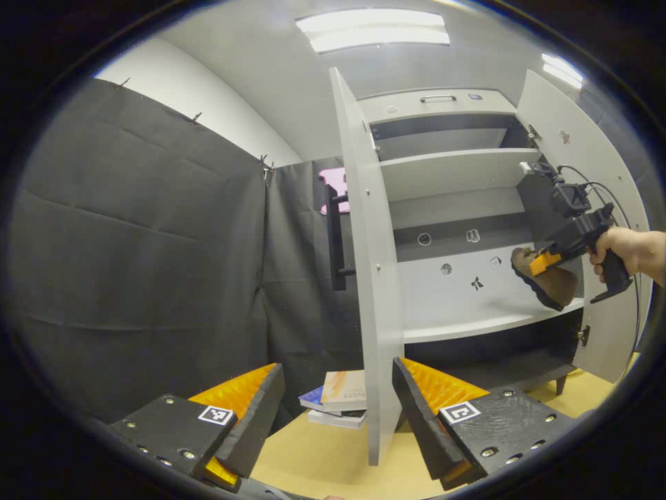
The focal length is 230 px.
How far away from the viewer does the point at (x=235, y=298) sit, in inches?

44.3 in

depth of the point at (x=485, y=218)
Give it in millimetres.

616 mm

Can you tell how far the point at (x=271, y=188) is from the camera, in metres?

1.475 m

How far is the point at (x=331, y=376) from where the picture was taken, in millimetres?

777 mm

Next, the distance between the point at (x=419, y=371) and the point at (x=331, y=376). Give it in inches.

32.0 in

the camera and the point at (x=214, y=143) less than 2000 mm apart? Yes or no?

yes

